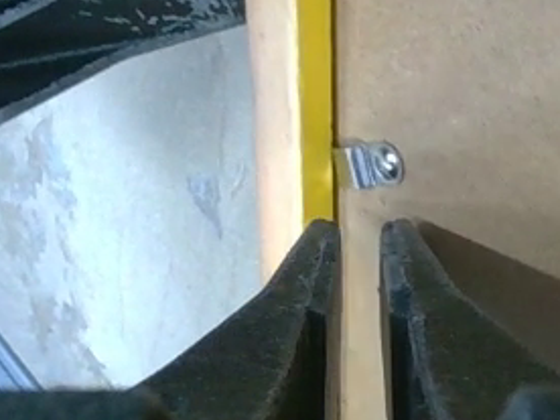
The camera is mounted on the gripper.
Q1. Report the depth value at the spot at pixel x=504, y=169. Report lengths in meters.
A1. around 0.125 meters

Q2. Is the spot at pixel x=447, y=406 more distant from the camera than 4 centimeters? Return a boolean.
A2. true

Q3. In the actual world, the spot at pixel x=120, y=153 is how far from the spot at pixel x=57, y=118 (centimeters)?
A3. around 4.8 centimeters

